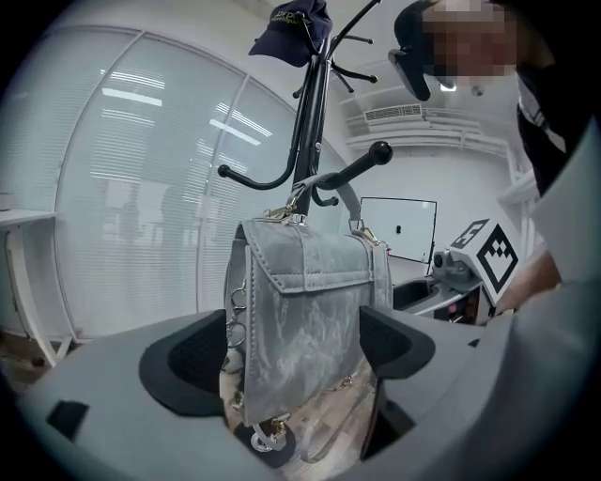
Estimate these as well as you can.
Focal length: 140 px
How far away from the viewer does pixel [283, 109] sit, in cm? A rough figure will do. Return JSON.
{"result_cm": 122}
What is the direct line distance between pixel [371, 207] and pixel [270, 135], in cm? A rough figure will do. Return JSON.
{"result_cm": 185}
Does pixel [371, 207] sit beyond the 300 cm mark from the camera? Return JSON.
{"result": false}
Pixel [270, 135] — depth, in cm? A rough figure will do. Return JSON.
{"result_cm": 120}
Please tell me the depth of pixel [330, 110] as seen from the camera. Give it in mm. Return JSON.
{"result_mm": 1796}
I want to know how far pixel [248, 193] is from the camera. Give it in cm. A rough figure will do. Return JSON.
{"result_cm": 117}
